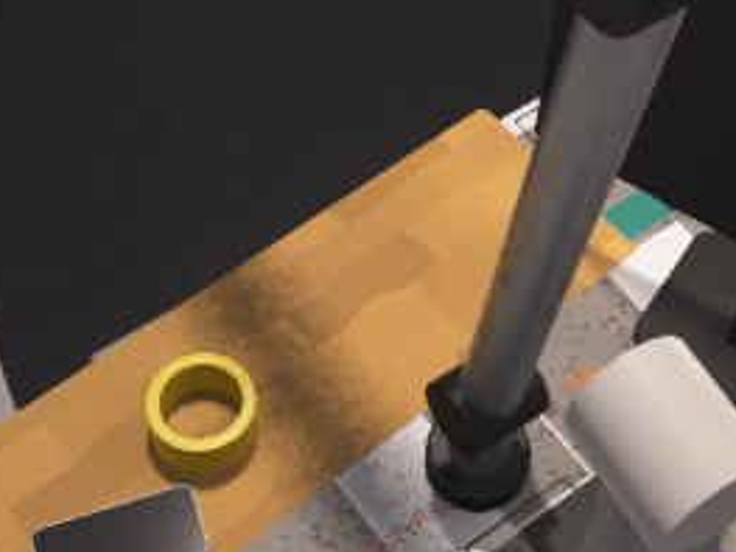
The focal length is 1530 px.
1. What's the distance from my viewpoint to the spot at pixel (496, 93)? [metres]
2.34 meters.
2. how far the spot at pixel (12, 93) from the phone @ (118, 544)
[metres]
0.55 meters.
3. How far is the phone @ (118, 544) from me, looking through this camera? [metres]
1.37 meters.
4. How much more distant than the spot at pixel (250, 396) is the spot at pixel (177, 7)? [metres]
0.32 meters.
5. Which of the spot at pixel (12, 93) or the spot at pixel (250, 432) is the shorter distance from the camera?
The spot at pixel (250, 432).
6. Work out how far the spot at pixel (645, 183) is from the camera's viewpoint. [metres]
1.43 meters.
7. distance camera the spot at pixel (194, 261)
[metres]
2.16 meters.
